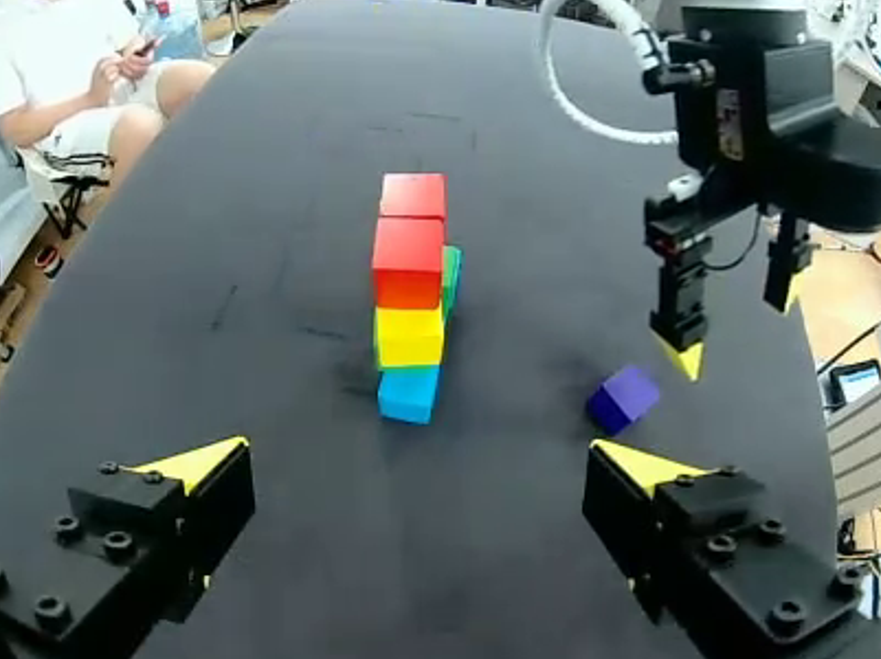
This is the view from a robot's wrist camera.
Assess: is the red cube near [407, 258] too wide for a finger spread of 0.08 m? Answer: Nope
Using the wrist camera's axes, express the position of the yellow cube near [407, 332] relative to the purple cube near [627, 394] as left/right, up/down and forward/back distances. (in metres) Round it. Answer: 0.13 left / 0.05 up / 0.04 back
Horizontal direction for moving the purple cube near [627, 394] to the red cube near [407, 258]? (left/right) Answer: left
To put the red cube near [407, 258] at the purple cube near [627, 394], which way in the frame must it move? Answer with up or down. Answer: down
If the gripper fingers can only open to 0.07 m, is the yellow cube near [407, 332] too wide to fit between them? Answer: Nope
